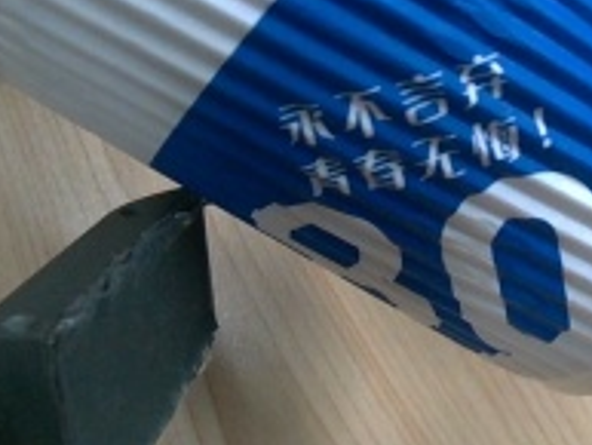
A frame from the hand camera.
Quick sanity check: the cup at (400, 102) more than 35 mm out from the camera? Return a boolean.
True
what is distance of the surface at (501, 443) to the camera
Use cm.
Roughly 16.3 cm.
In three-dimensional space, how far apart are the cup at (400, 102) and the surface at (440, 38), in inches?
Roughly 0.3 in.
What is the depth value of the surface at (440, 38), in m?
Roughly 0.063 m.
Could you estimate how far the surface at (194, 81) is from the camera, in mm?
Roughly 70 mm.
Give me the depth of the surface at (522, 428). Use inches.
Roughly 6.6 in.
